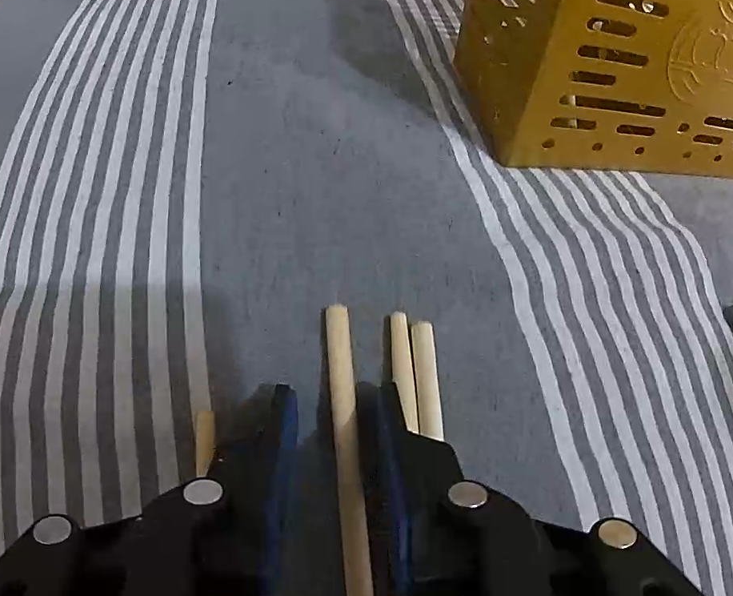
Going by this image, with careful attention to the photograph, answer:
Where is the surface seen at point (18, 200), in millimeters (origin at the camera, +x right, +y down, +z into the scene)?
(-127, -35, 146)

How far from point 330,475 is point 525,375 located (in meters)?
0.060

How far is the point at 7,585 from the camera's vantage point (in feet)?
0.161

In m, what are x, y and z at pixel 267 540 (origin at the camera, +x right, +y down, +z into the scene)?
(-0.015, 0.039, 0.072)

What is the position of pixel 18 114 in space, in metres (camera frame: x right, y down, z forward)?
(-0.154, -0.081, 0.168)

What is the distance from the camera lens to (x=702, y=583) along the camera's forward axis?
0.101 m

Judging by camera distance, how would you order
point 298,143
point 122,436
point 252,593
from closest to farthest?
1. point 252,593
2. point 122,436
3. point 298,143

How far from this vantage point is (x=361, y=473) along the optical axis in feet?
0.376

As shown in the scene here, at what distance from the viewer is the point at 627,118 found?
6.25 inches

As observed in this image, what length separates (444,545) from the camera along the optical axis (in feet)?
0.233

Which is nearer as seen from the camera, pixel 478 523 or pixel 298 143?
pixel 478 523

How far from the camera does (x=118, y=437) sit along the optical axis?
112 mm

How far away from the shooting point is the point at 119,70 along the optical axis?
0.606ft

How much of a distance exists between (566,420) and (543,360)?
1.9 centimetres

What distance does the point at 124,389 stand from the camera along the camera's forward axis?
4.65 inches

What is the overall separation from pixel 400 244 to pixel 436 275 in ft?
0.049

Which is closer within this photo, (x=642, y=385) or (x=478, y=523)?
(x=478, y=523)

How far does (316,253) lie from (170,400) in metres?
0.060

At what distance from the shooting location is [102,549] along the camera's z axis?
0.063 meters

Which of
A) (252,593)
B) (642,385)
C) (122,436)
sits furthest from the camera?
(642,385)

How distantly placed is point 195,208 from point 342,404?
0.259 ft

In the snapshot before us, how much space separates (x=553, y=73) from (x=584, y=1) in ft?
0.093

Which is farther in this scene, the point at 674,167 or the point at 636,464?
the point at 674,167
